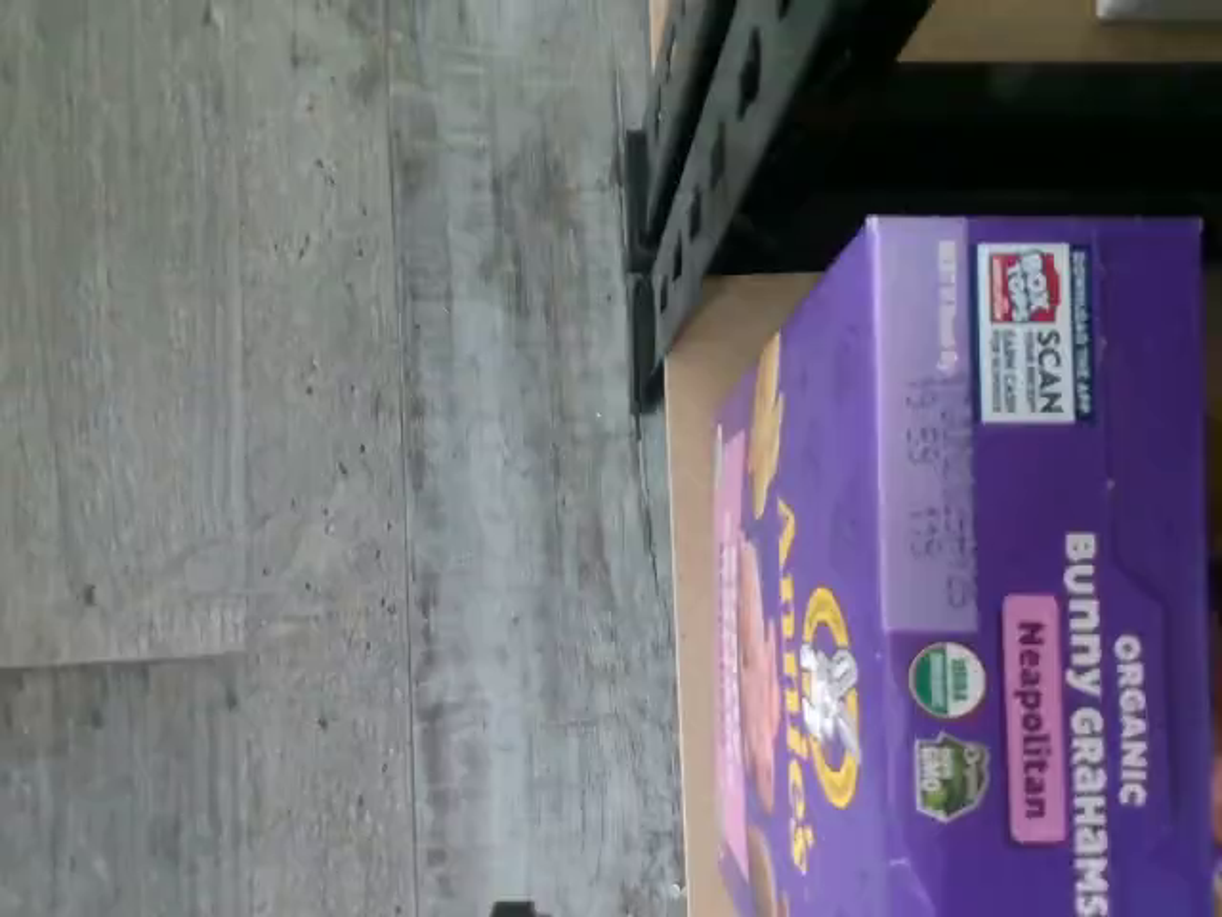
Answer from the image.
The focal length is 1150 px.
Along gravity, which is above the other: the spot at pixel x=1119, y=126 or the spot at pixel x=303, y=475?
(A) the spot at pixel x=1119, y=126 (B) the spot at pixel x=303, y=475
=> (A) the spot at pixel x=1119, y=126
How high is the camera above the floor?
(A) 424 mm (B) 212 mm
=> (A) 424 mm
